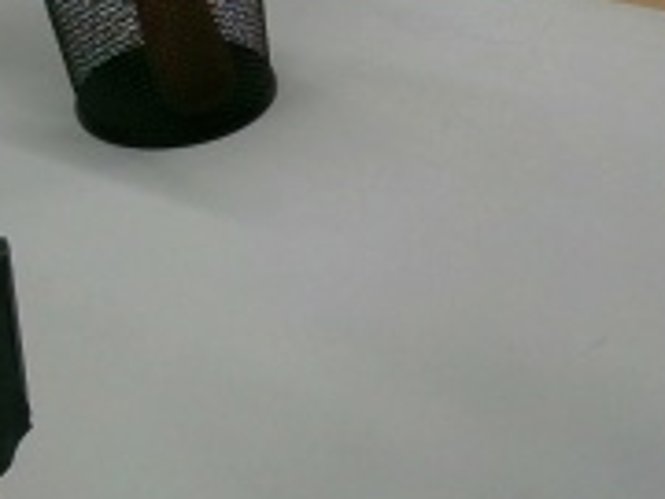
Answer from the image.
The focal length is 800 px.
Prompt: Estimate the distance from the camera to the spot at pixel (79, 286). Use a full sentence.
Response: Seen from the camera, the spot at pixel (79, 286) lies at a depth of 9.7 inches.

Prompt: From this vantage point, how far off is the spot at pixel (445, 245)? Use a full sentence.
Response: The spot at pixel (445, 245) has a depth from the camera of 10.0 inches.

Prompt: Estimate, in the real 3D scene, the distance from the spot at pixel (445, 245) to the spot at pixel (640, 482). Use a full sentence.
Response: From the spot at pixel (445, 245) to the spot at pixel (640, 482) it is 3.7 inches.

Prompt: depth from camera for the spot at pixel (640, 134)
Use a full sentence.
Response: The spot at pixel (640, 134) appears at a camera distance of 11.7 inches.

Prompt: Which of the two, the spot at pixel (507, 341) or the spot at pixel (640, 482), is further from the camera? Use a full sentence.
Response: Depth comparison of the spot at pixel (507, 341) and the spot at pixel (640, 482): the farther is the spot at pixel (507, 341).

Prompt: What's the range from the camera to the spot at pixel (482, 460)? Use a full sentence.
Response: The spot at pixel (482, 460) is at a depth of 7.6 inches.

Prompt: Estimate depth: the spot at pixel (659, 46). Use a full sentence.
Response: In this image, the depth of the spot at pixel (659, 46) is roughly 13.8 inches.

